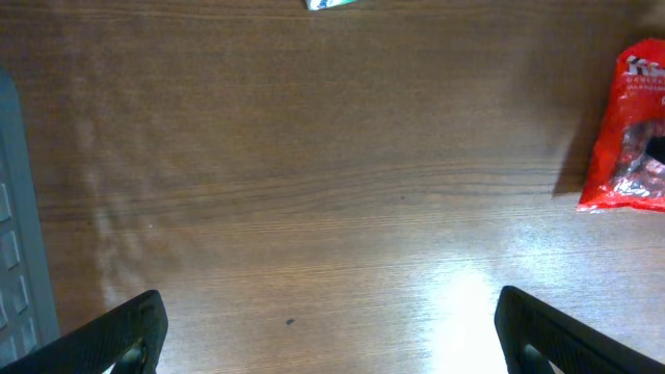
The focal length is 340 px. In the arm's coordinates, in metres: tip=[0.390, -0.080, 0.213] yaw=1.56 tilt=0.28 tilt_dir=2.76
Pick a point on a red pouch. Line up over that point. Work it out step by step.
Red pouch: at (627, 169)
Spot straight below the gripper: (307, 177)
Gap right in the image ≈ 0.296 m
Gap up in the image ≈ 0.010 m
Image right, in the arm's axes = (cos(yaw), sin(yaw)) = (cos(1.56), sin(1.56)) = (0.011, 1.000)
Image up, in the arm's axes = (-sin(yaw), cos(yaw)) = (-1.000, 0.011)
Move = gap right · image right + gap up · image up = 0.296 · (0.011, 1.000) + 0.010 · (-1.000, 0.011) = (-0.007, 0.296) m
Goal = tip + move = (0.390, -0.080) + (-0.007, 0.296) = (0.383, 0.216) m
Distance to move = √((-0.007)² + 0.296²) = 0.296 m
Already lined up (within 0.02 m)? 0.296 ≥ 0.02, so no
